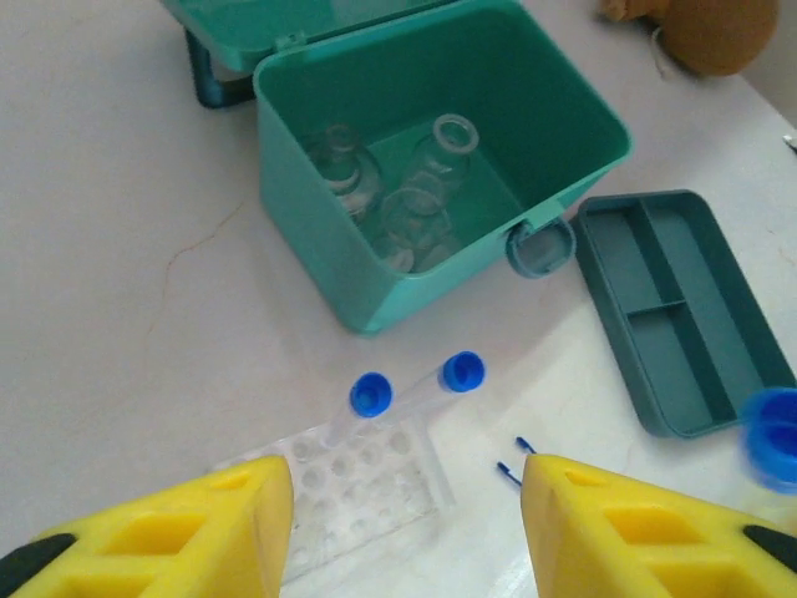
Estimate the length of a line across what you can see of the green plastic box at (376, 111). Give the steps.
Actual size: about 22.4 cm
Endpoints: (262, 170), (540, 28)
Apparent size = sqrt((540 - 262)^2 + (170 - 28)^2) = 312 px
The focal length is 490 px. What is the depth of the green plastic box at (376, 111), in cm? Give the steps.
Depth = focal length * actual size / apparent size = 490 * 22.4 / 312 = 35.2 cm
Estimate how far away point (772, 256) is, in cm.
51.0
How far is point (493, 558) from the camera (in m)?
0.327
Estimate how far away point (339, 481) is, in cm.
31.9
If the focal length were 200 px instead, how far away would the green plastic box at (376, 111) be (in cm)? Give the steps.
Depth = focal length * actual size / apparent size = 200 * 22.4 / 312 = 14.4 cm
